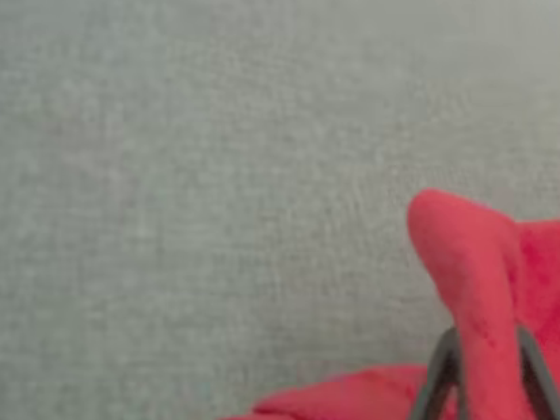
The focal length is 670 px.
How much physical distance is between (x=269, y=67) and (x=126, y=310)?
96 mm

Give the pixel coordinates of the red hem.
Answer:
(472, 249)

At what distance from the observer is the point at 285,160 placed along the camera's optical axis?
192mm

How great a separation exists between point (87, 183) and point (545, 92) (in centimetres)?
17.4

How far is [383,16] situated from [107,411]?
0.586 ft

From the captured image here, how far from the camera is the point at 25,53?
19.8 centimetres

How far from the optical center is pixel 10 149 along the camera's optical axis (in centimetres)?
17.5

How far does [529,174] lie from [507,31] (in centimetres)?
9.5

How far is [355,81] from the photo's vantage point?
224mm

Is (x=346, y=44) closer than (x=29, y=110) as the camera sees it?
No

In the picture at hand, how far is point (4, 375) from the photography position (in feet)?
0.46

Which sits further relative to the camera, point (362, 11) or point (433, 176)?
point (362, 11)

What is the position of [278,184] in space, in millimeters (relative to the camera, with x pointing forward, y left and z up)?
(185, 0, 7)

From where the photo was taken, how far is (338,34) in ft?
0.79

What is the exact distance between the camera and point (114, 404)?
14.1 cm

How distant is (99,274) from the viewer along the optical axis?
0.519 ft

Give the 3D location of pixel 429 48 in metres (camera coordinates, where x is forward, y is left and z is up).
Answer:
(0.252, -0.055, 0.062)
